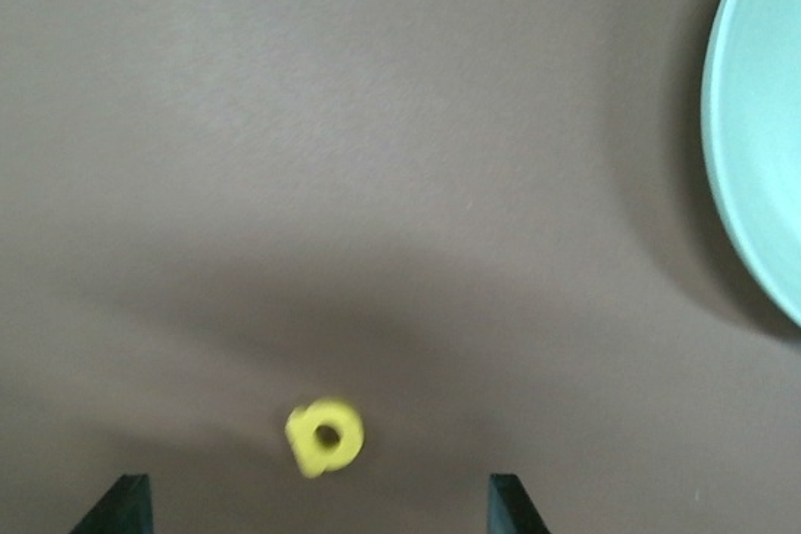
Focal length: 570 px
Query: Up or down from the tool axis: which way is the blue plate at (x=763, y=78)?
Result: Up
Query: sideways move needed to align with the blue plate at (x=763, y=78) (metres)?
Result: 0.155 m to the right
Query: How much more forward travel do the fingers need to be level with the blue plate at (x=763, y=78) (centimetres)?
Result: About 5.0 cm
